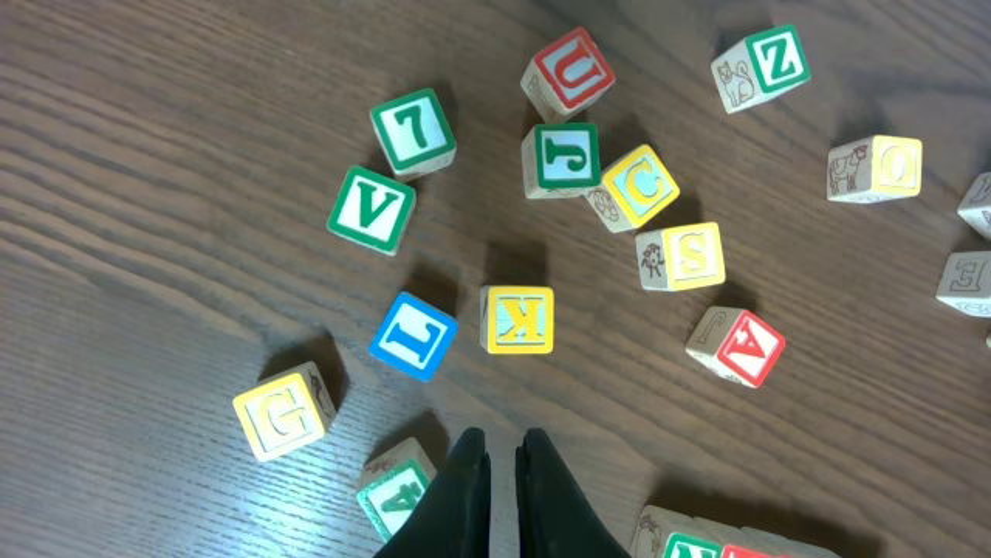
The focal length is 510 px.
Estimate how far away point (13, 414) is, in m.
0.221
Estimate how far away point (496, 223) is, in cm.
25.5
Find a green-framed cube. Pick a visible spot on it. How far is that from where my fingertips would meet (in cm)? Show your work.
Where the fingertips would meet: pixel (494, 457), depth ~ 9.5 cm
Green-framed cube: pixel (377, 200), depth ~ 21.7 cm
Ahead = object depth - fingertip depth = 21.7 - 9.5 = 12.2 cm
Right of the fingertips ~ -5.2 cm
Down from the fingertips ~ -6.8 cm
Total distance = sqrt(ahead**2 + right**2 + down**2) = sqrt(12.2**2 + (-5.2)**2 + (-6.8)**2) = 14.9 cm
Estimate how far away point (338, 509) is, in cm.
24.3
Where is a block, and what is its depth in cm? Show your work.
Position in the image: (284, 411)
Edges: (271, 377), (300, 445)
Apparent size = sqrt((300 - 271)**2 + (445 - 377)**2) = 74 px
Physical size ~ 3.1 cm
Distance from the camera = focal length * physical size / apparent size = 510 * 3.1 / 74 = 21.4 cm
